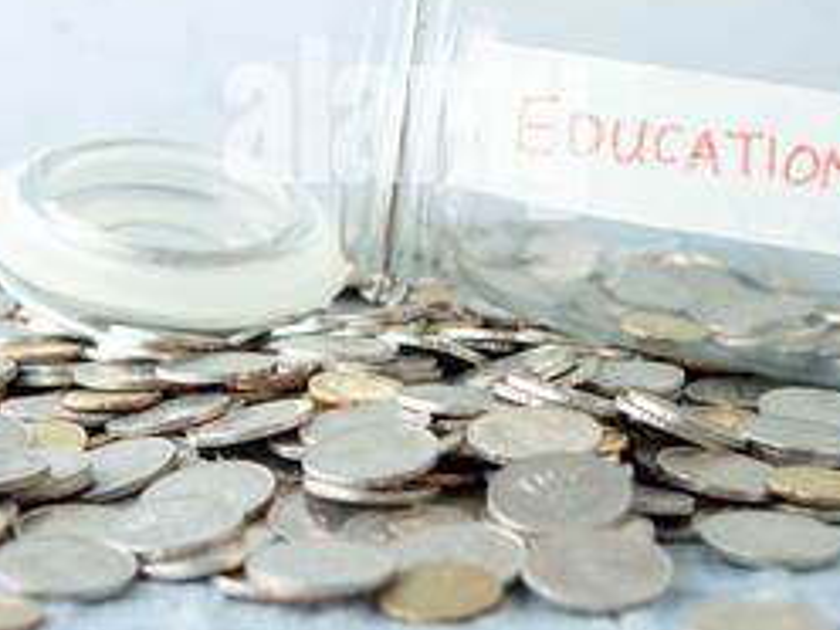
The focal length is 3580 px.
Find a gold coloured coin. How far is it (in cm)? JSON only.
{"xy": [442, 594], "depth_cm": 55.3}
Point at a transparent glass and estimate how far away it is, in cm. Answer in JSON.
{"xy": [706, 42], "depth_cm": 65.5}
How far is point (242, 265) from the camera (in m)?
0.668
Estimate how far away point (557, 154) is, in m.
0.640
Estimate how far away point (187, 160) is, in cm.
71.4
